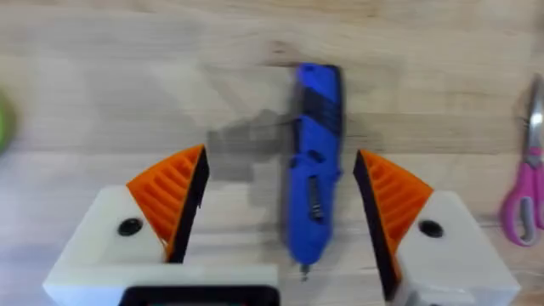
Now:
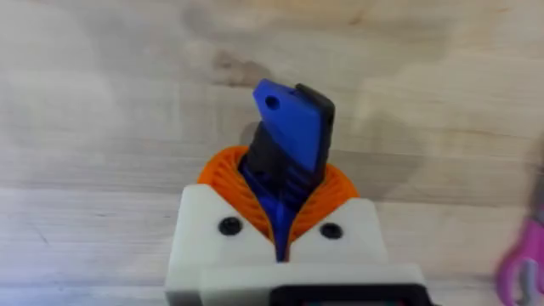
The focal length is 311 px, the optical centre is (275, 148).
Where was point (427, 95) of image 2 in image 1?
[430, 66]
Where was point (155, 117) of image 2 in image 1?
[225, 93]
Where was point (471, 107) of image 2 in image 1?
[466, 74]
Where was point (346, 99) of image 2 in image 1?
[368, 72]
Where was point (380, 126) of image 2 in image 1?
[396, 92]
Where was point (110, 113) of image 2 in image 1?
[191, 91]
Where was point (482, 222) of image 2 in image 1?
[484, 167]
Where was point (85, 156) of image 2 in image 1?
[172, 126]
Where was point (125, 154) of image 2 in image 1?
[202, 122]
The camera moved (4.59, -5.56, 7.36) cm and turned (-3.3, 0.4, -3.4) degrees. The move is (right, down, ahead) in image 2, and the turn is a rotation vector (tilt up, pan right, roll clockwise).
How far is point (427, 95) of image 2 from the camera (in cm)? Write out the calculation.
In image 1: (430, 66)
Lens distortion: small
Corrected for the turn = (430, 66) rotated by (3.3, -0.4, 3.4) degrees = (435, 56)
Parallax in y = 56 - 95 = -39 px
Pixels from centre = 56 - 148 = -92 px
Depth = (focal length × move down - pixels from centre × move ahead) / parallax = (311 × (-5.56) - (-92) × 7.36) / (-39) = (-1729.16 - (-677.12)) / (-39) = -1052.04 / (-39) = 27.0 cm
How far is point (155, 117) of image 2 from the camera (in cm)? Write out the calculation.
In image 1: (225, 93)
Lens distortion: small
Corrected for the turn = (225, 93) rotated by (3.3, -0.4, 3.4) degrees = (226, 71)
Parallax in x = 226 - 155 = 71 px
Pixels from centre = 226 - 275 = -49 px
Depth = (focal length × move right - pixels from centre × move ahead) / parallax = (311 × 4.59 - (-49) × 7.36) / 71 = (1427.49 - (-360.64)) / 71 = 1788.13 / 71 = 25.2 cm
